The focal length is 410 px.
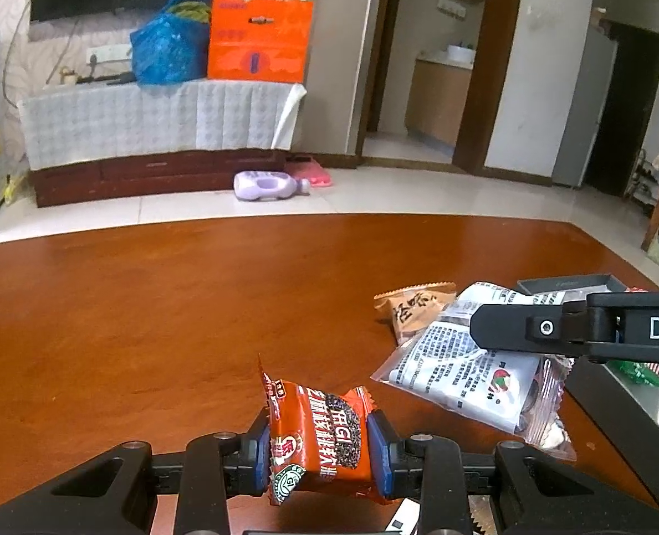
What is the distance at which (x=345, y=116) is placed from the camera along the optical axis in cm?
226.1

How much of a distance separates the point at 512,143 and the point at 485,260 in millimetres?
2877

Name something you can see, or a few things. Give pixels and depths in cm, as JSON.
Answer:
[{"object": "wooden table", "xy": [95, 328], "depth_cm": 27.9}, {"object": "orange snack packet", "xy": [317, 439], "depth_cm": 12.0}]

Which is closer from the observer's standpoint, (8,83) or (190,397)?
(190,397)

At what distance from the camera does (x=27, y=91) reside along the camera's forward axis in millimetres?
1554

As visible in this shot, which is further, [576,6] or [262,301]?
[576,6]

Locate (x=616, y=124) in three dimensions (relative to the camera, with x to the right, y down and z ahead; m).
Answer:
(3.368, -1.796, 3.828)

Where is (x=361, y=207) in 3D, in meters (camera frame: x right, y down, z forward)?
(0.142, -0.269, 1.858)

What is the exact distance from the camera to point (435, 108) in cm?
337.3

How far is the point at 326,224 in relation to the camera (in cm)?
48.7

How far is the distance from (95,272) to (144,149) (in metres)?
1.454

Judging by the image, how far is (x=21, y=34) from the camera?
1386 mm

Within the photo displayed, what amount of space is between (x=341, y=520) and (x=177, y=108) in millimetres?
1694

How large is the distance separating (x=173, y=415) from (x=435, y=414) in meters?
0.167

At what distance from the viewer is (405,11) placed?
3230 mm

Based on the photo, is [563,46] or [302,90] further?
[563,46]

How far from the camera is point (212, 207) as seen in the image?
5.361 ft

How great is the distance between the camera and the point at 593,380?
0.250m
